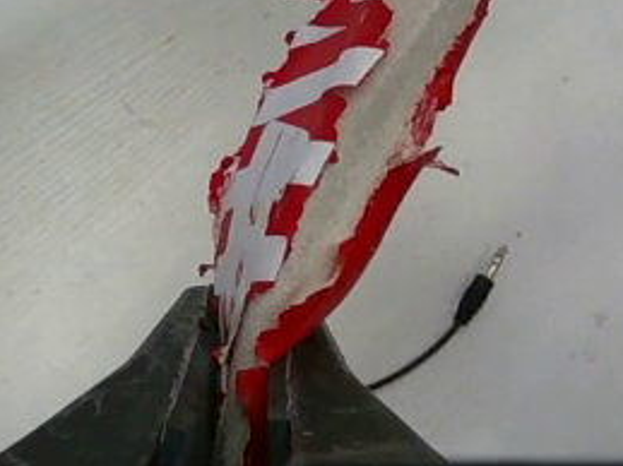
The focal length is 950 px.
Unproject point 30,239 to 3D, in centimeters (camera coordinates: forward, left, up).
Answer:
(31.4, 9.4, -0.2)

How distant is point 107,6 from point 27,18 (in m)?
0.029

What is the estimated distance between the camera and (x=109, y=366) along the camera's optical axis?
0.317 meters

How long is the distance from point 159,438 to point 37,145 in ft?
0.826

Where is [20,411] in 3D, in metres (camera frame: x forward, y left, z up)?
(0.304, 0.094, -0.058)

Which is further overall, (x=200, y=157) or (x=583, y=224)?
(x=583, y=224)

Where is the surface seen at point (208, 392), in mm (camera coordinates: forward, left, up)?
(105, 12, -18)

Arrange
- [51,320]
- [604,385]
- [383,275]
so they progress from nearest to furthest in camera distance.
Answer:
1. [51,320]
2. [383,275]
3. [604,385]

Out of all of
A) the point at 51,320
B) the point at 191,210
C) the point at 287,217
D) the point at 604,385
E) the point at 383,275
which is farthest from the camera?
the point at 604,385

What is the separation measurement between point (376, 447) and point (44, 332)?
0.246 m

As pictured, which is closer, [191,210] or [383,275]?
[191,210]

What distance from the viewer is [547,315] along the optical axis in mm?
378

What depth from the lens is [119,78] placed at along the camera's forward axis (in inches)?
13.13

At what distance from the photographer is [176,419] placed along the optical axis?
0.092 meters

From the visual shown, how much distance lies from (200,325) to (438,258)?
251mm

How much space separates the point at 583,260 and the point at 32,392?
0.727 feet

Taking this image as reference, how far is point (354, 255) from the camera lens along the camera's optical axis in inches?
4.55

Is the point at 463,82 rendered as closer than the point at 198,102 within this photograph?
No

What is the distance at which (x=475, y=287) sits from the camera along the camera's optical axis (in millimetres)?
365

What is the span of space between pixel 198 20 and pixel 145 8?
0.020m

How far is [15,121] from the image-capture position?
319 mm

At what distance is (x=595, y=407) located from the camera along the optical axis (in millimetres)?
379

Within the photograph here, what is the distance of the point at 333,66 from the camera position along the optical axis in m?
0.119
